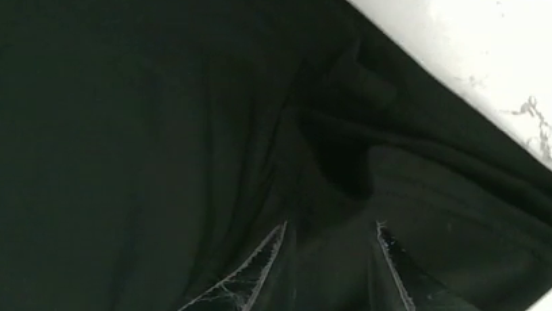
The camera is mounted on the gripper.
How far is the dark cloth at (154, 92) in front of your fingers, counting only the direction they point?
0.049 m
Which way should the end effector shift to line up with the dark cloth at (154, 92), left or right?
left
